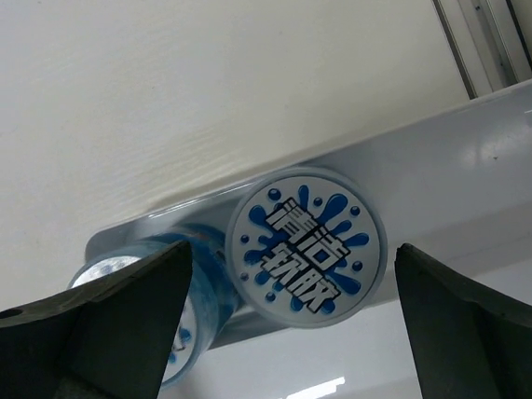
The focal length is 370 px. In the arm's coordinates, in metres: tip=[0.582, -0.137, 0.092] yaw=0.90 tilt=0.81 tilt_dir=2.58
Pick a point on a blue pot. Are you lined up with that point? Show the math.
Blue pot: pixel (305, 246)
Where the gripper would land if lowered straight down: (292, 251)
Error right in the picture ≈ 0.007 m
Error up in the picture ≈ 0.003 m
Picture right, in the arm's axes = (cos(yaw), sin(yaw)) = (cos(0.90), sin(0.90)) = (0.622, 0.783)
Picture up, in the arm's axes = (-sin(yaw), cos(yaw)) = (-0.783, 0.622)
Move = error right × picture right + error up × picture up = 0.007 × (0.622, 0.783) + 0.003 × (-0.783, 0.622) = (0.002, 0.007) m
New position = tip + move = (0.582, -0.137) + (0.002, 0.007) = (0.584, -0.130) m
Length of the move = √(0.002² + 0.007²) = 0.007 m
Lined up (within 0.02 m)? 0.007 < 0.02, so yes
